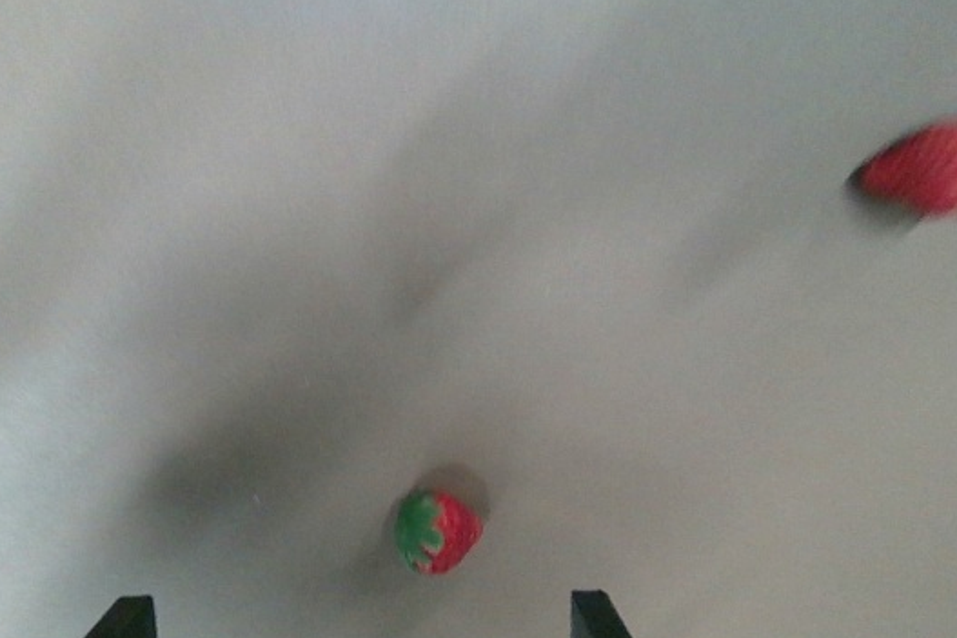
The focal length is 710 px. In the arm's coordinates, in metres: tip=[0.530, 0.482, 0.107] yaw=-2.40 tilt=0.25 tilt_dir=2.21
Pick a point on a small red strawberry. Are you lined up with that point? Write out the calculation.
Small red strawberry: pixel (934, 169)
Going straight down, the gripper lands at: (386, 397)
Gap right in the picture ≈ 0.177 m
Gap up in the picture ≈ 0.085 m
Picture right, in the arm's axes = (cos(yaw), sin(yaw)) = (cos(-2.40), sin(-2.40)) = (-0.737, -0.675)
Picture up, in the arm's axes = (-sin(yaw), cos(yaw)) = (0.675, -0.737)
Move = gap right · picture right + gap up · picture up = 0.177 · (-0.737, -0.675) + 0.085 · (0.675, -0.737) = (-0.073, -0.182) m
Goal = tip + move = (0.530, 0.482) + (-0.073, -0.182) = (0.457, 0.300) m
Distance to move = √((-0.073)² + (-0.182)²) = 0.196 m
Lined up (within 0.02 m)? 0.196 ≥ 0.02, so no
